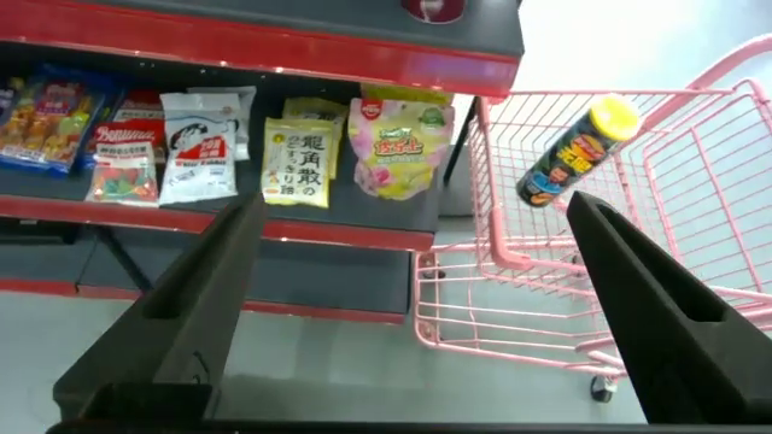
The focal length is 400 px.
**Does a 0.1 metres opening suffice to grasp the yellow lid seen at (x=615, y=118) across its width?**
yes

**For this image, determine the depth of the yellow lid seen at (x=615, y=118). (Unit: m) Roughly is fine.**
0.51 metres

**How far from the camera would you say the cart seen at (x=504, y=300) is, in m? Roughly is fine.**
1.24 metres

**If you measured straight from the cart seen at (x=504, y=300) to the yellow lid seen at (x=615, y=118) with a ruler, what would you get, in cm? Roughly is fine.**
83 centimetres

